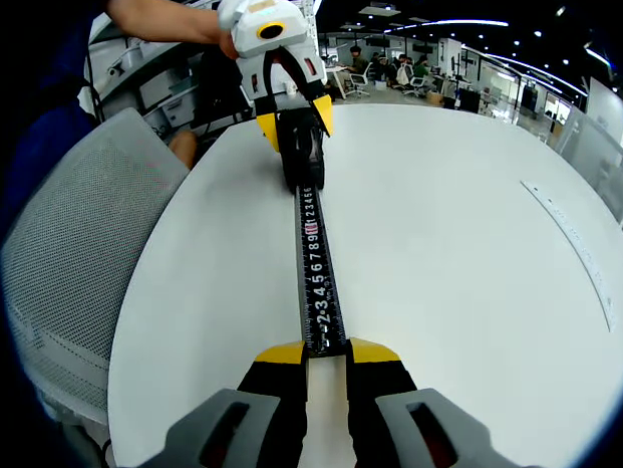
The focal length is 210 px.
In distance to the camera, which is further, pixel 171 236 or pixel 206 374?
pixel 171 236

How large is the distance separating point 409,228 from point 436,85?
5.431 m

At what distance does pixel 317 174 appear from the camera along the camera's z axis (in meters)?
0.215

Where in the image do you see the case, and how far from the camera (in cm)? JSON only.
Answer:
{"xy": [302, 145], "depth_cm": 20.1}

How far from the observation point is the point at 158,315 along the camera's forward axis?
5.79 inches

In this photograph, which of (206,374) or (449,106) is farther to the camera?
(449,106)

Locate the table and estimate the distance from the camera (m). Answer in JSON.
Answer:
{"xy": [473, 225], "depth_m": 0.170}

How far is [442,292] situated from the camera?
0.433ft

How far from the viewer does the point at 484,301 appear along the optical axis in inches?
4.64

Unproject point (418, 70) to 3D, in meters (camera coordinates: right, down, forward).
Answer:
(2.476, -3.928, 3.459)

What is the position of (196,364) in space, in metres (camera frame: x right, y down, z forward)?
(-0.086, 0.094, 0.117)

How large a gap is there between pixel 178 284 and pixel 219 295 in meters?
0.053

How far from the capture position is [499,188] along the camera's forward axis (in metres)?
0.206

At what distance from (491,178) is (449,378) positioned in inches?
11.18

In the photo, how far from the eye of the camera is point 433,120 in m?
0.403

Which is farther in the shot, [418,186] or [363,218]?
[418,186]

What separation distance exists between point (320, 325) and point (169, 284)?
15.6 cm

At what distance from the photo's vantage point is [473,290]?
126mm

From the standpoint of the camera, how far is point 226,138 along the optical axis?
0.454 metres
